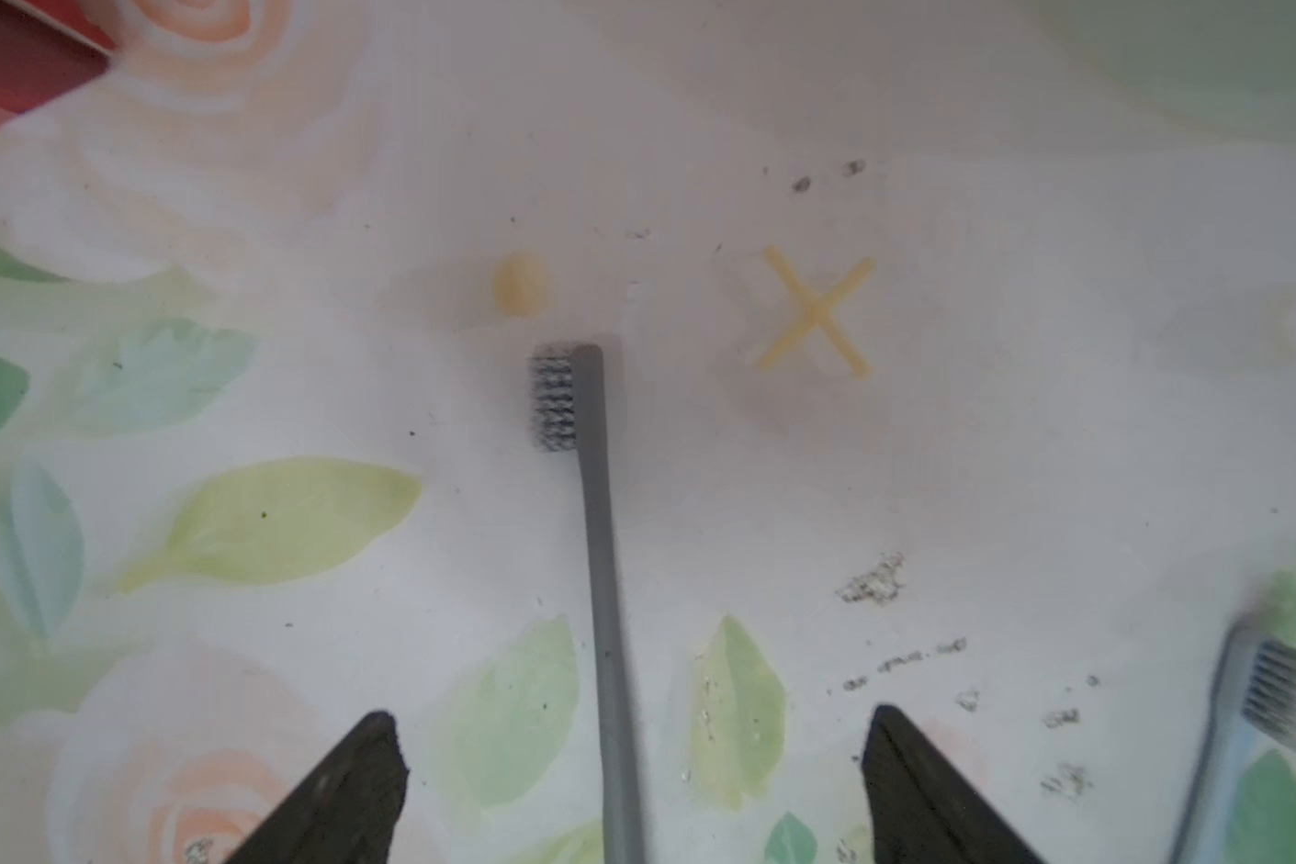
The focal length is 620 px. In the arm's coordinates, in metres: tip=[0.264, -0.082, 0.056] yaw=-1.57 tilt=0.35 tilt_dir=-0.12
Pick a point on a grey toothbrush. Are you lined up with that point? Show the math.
Grey toothbrush: at (602, 593)
Where the gripper would land: (629, 614)
Gap right in the image ≈ -0.006 m
Gap up in the image ≈ 0.005 m
Image right, in the arm's axes = (cos(yaw), sin(yaw)) = (cos(-1.57), sin(-1.57)) = (0.001, -1.000)
Image up, in the arm's axes = (-sin(yaw), cos(yaw)) = (1.000, 0.001)
Move = gap right · image right + gap up · image up = -0.006 · (0.001, -1.000) + 0.005 · (1.000, 0.001) = (0.005, 0.006) m
Target = tip + move = (0.264, -0.082) + (0.005, 0.006) = (0.269, -0.076) m
Length of the move = √(0.005² + 0.006²) = 0.008 m
Lined up (within 0.02 m)? 0.008 < 0.02, so yes
